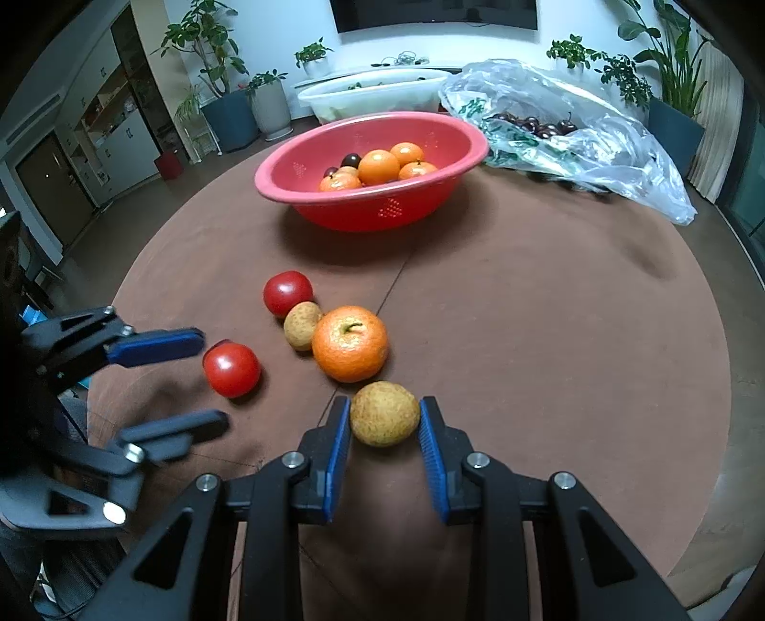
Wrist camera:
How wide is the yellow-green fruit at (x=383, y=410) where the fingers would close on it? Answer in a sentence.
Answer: A grasp on the yellow-green fruit at (x=383, y=410) requires a jaw opening of about 2.8 cm.
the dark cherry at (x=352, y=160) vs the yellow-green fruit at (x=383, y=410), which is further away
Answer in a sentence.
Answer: Between the dark cherry at (x=352, y=160) and the yellow-green fruit at (x=383, y=410), the object deeper in the scene is the dark cherry.
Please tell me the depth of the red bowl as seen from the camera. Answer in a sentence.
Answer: The red bowl is at a depth of 23.7 cm.
